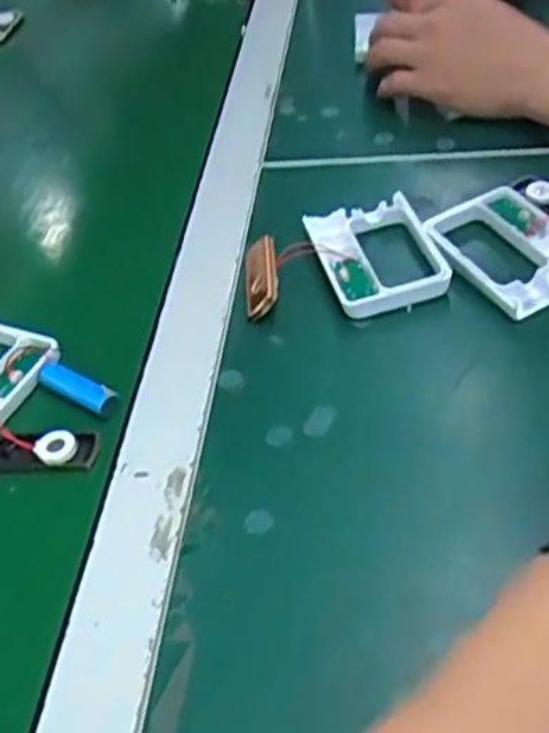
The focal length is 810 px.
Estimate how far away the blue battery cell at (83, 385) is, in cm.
44.9
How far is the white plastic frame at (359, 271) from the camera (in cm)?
50.4
